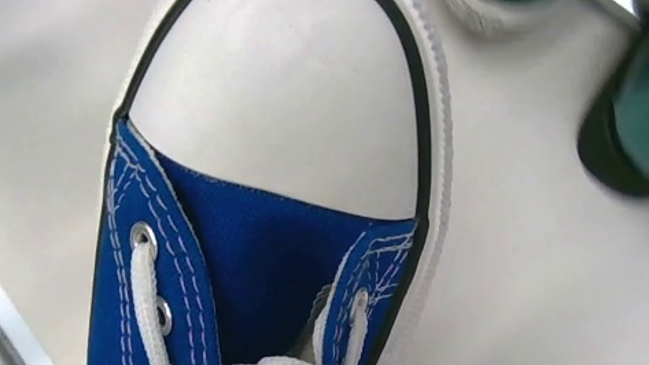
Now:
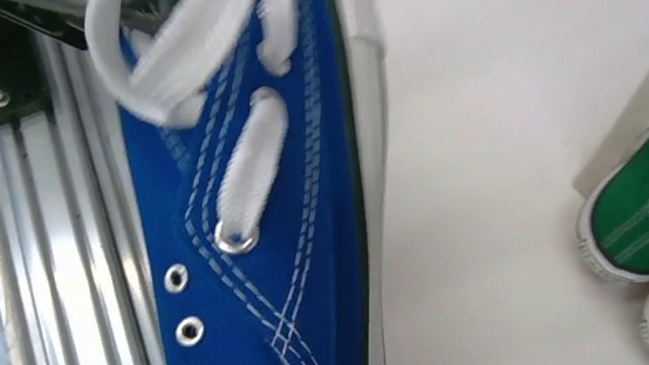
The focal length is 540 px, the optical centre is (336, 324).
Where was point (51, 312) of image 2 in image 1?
out of view
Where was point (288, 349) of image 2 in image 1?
moved
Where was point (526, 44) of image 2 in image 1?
out of view
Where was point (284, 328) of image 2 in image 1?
moved
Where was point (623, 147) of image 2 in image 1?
out of view
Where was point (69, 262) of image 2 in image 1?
out of view
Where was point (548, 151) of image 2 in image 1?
out of view
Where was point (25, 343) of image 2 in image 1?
out of view
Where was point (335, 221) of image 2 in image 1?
moved
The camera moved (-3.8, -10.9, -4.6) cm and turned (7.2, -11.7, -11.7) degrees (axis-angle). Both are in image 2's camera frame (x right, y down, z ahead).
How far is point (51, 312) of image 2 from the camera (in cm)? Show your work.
Same point in image 1: out of view, so can't triangulate
Depth ≈ 39.8 cm
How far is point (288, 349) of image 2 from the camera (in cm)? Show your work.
Same point in image 1: it moved, so can't triangulate
Depth ≈ 15.1 cm
